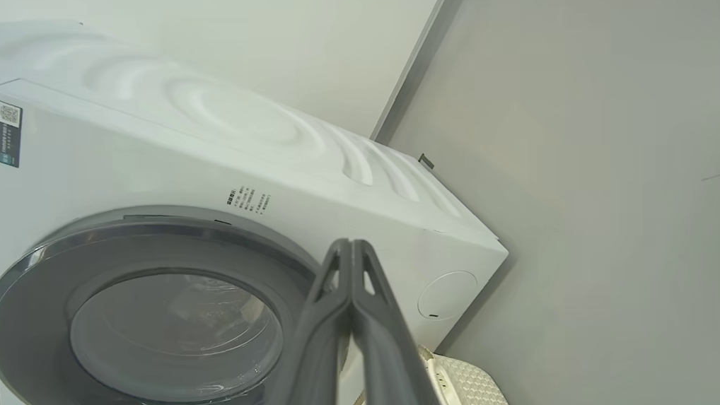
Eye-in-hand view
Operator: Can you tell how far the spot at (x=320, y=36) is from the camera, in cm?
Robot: about 84.9 centimeters
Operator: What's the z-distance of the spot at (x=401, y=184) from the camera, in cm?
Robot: about 60.4 centimeters
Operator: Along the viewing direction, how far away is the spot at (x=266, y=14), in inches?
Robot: about 31.3 inches
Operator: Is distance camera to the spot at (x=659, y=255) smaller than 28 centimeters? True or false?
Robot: false
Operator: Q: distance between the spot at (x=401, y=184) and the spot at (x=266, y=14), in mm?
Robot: about 523 millimeters
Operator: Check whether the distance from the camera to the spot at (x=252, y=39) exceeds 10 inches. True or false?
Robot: true
